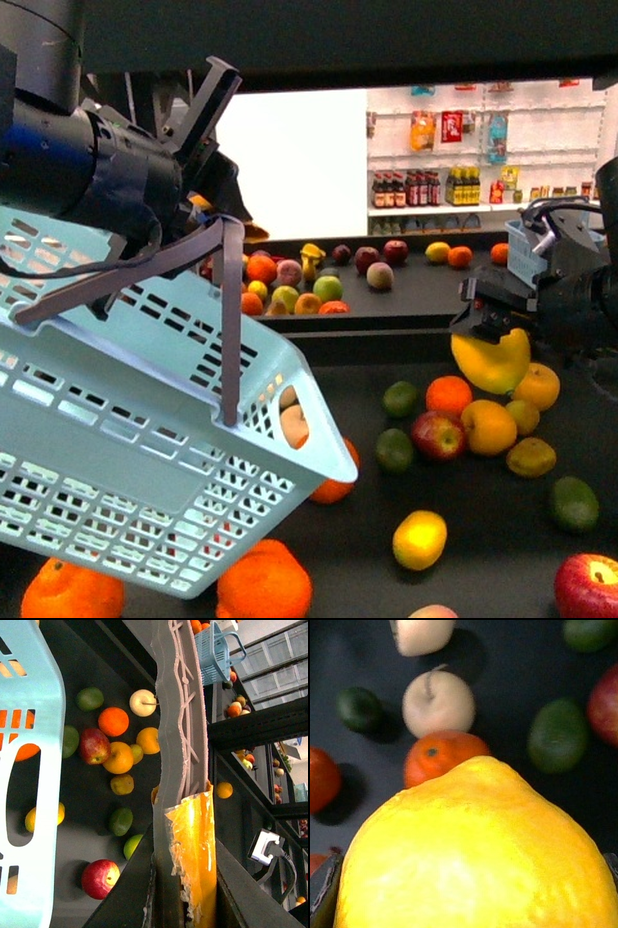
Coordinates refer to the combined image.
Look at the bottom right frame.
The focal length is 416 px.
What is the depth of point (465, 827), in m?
0.073
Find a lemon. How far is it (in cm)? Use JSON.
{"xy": [484, 899], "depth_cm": 6.7}
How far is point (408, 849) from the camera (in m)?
0.073
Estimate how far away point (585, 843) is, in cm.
8.1
